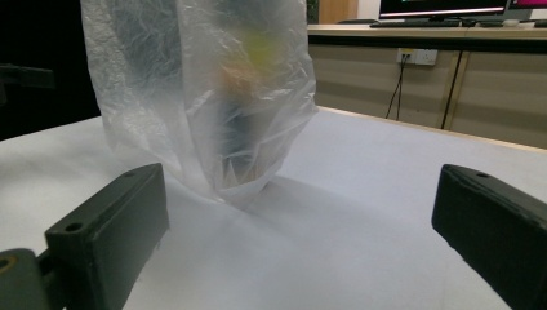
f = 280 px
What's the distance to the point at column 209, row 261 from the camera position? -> 228 millimeters
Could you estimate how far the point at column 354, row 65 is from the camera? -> 1488 millimeters
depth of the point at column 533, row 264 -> 61 millimeters
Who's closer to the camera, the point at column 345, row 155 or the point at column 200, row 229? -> the point at column 200, row 229
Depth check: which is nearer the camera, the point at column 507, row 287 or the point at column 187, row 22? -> the point at column 507, row 287
